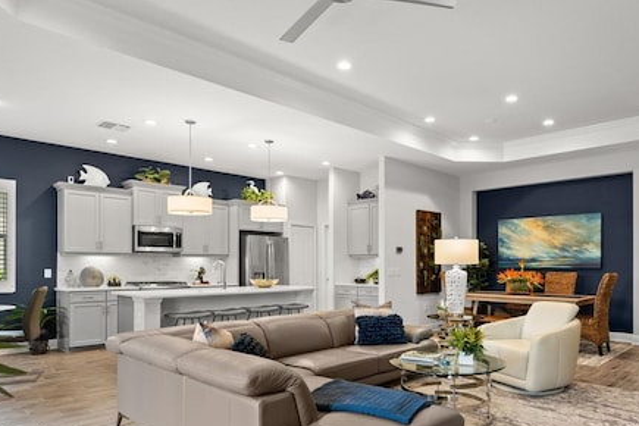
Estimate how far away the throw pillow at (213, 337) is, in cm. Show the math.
Endpoints: (193, 330), (234, 341)
Physical size ≈ 29.9 cm
Size in pixels = √((234 - 193)² + (341 - 330)²) = 42 px
Focal length ≈ 470 px
Distance from the camera = focal length × physical size / size in pixels = 470 × 29.9 / 42 = 334.6 cm
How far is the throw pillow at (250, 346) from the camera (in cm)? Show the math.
Endpoints: (231, 347), (269, 355)
Physical size ≈ 29.2 cm
Size in pixels = √((269 - 231)² + (355 - 347)²) = 39 px
Distance from the camera = focal length × physical size / size in pixels = 470 × 29.2 / 39 = 351.9 cm
